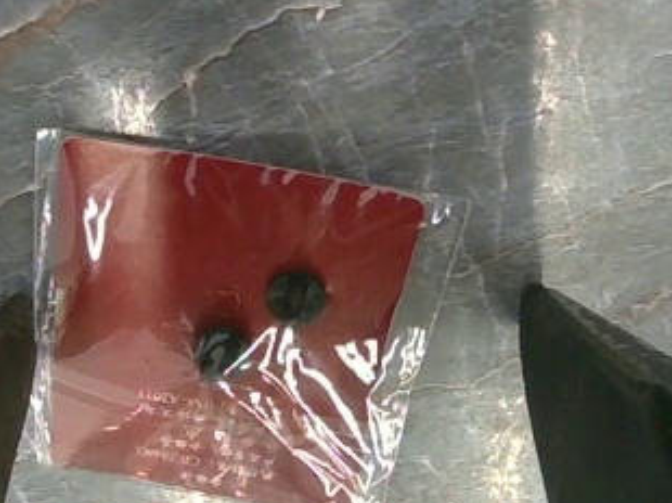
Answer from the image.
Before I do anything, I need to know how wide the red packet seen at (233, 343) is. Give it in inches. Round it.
3 in

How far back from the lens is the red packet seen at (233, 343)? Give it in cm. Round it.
15 cm

